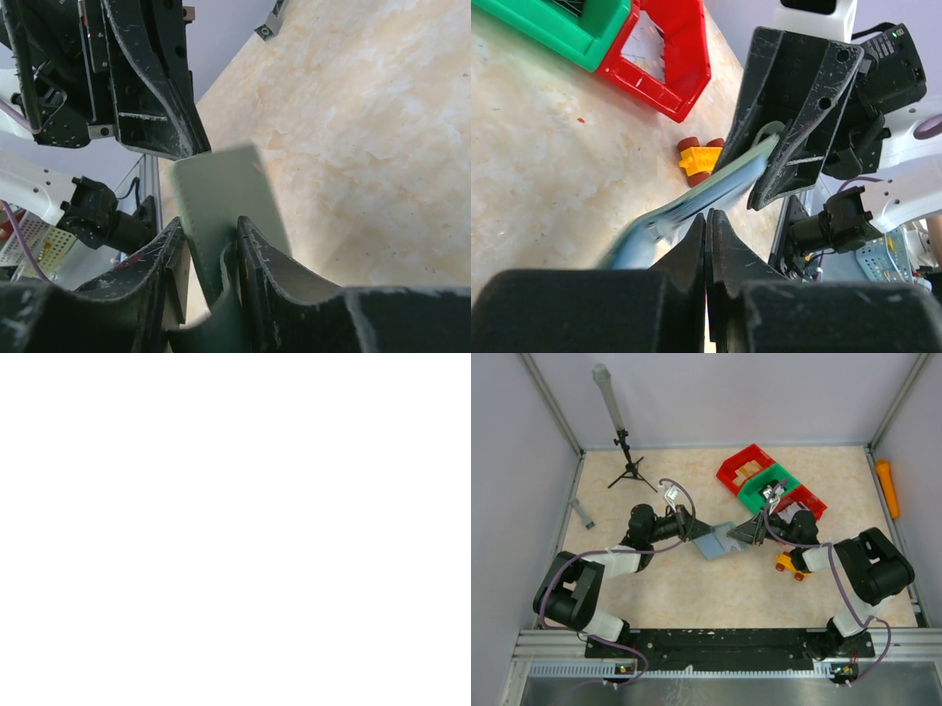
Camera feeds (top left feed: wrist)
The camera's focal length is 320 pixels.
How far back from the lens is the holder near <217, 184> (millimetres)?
About 142 millimetres from the camera.
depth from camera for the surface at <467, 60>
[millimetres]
Maybe 266 millimetres.
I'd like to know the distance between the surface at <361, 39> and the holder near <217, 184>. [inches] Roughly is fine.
Close to 13 inches.
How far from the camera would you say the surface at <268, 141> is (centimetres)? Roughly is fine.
42 centimetres.
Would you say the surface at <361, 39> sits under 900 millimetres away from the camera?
yes
